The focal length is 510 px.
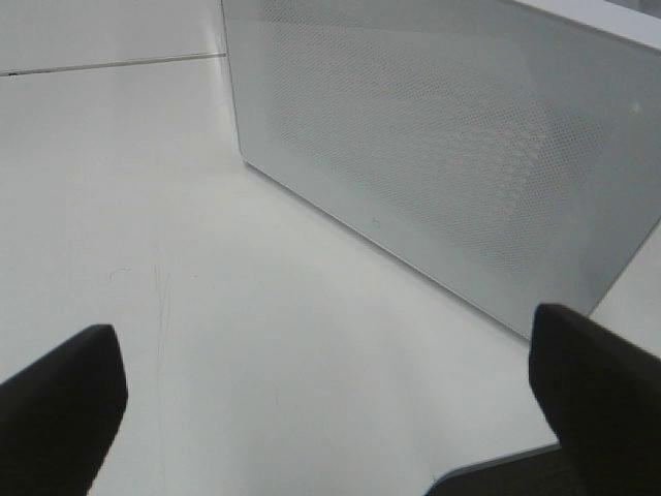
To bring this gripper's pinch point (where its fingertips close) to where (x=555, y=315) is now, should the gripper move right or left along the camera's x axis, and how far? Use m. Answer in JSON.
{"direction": "right", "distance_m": 0.049}

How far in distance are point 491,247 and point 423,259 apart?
78 millimetres

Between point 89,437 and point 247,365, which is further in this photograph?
point 247,365

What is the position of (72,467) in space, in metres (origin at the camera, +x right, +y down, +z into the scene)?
(-0.049, 0.046, 0.099)

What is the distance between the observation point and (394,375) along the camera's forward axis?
1.277 feet

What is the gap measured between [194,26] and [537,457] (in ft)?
2.288

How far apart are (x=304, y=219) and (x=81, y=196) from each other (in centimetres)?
22.4

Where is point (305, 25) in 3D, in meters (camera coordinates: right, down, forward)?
(-0.016, -0.141, 0.361)

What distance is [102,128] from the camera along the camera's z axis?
1.922 feet

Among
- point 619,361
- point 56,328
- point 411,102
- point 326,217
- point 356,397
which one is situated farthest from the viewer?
point 326,217

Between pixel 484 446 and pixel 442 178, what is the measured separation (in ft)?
0.618

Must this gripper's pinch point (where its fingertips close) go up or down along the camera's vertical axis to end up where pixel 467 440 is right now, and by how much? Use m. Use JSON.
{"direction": "down", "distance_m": 0.118}

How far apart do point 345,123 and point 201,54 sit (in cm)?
39.5

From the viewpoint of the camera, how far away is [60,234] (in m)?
0.476

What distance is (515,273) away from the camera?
0.364 metres

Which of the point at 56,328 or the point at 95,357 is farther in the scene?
the point at 56,328

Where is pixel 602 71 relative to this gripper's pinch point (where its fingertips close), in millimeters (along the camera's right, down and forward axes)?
(130, -105, 124)

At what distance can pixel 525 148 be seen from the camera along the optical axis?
298mm

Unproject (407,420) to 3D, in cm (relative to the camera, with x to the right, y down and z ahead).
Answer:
(5.7, 13.9, 36.7)

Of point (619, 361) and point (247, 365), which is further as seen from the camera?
point (247, 365)

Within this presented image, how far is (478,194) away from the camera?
1.130 feet

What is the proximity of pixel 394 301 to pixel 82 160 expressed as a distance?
363mm

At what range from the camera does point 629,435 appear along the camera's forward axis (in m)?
0.087

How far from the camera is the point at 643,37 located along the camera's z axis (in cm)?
22.9

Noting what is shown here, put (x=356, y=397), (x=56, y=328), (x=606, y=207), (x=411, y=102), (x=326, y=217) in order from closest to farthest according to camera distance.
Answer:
(x=606, y=207), (x=411, y=102), (x=356, y=397), (x=56, y=328), (x=326, y=217)

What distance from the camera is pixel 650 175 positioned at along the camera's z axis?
258 millimetres

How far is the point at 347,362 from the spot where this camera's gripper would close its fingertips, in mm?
285
